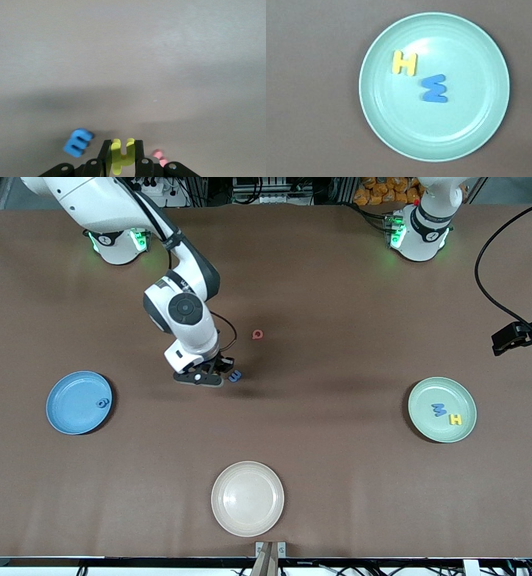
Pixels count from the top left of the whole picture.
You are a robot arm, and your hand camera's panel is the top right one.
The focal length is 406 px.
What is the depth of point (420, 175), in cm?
58.3
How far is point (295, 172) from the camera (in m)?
0.59
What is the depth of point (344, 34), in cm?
55.6
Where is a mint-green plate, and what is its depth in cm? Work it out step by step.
Location: (464, 130)
Endpoints: (358, 87), (509, 87)
Span in pixels = 509 - 358 = 151 px
Physical span: about 20.1 cm
Depth = focal length * physical span / span in pixels = 406 * 20.1 / 151 = 54.0 cm
